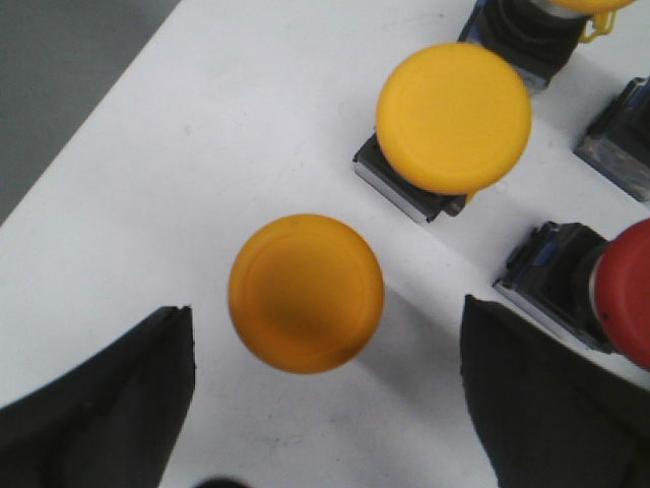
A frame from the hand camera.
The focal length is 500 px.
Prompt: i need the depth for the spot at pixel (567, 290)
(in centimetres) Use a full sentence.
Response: From the look of it, the spot at pixel (567, 290) is 15.0 cm from the camera.

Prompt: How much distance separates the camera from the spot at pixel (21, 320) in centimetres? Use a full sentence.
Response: The estimated depth of the spot at pixel (21, 320) from the camera is 19.5 cm.

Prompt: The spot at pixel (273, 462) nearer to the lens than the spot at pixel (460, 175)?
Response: no

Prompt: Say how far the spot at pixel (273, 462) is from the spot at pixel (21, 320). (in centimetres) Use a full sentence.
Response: As the crow flies, the spot at pixel (273, 462) to the spot at pixel (21, 320) is 11.1 cm.

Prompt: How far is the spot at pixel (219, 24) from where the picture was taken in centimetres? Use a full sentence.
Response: The spot at pixel (219, 24) appears at a camera distance of 20.5 cm.

